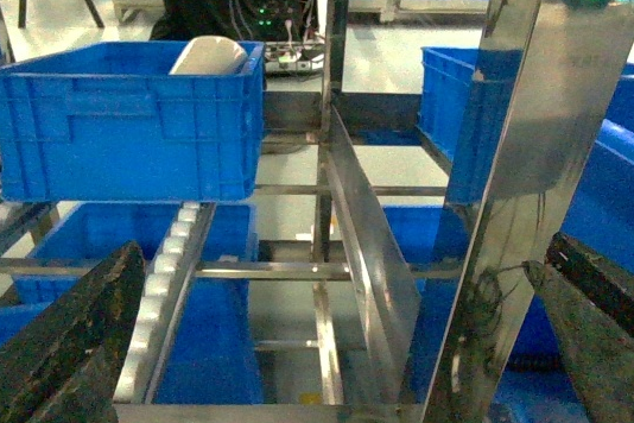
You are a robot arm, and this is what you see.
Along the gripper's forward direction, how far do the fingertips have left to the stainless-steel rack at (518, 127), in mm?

81 mm

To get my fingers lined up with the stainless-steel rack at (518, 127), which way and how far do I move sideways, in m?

0.071 m to the right

